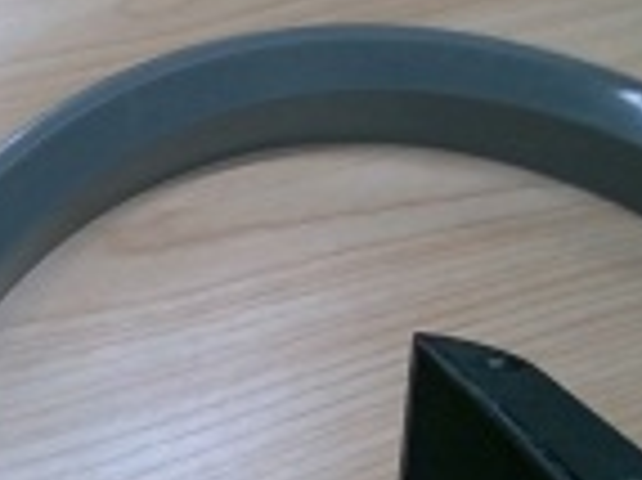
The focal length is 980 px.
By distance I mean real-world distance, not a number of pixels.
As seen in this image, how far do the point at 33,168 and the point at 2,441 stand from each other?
0.050 metres

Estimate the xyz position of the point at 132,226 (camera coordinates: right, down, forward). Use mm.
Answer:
(-36, -3, 183)

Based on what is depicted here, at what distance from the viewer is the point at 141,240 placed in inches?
7.15

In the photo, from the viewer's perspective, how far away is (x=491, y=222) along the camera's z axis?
0.221 metres

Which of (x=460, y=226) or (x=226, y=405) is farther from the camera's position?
(x=460, y=226)

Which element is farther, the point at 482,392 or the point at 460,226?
the point at 460,226

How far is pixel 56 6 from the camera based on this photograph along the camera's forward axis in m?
0.208

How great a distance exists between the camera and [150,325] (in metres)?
0.172

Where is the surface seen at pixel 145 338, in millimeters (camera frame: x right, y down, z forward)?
(-31, 17, 170)

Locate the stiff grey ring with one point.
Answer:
[505, 91]

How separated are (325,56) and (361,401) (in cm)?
7.3

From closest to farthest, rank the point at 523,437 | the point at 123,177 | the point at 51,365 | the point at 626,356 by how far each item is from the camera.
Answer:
the point at 523,437 → the point at 51,365 → the point at 123,177 → the point at 626,356

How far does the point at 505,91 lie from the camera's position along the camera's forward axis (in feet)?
0.737

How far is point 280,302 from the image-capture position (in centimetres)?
18.6

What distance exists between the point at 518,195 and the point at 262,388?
83 millimetres

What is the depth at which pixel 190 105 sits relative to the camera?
0.191m

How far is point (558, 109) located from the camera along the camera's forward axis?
0.228 metres
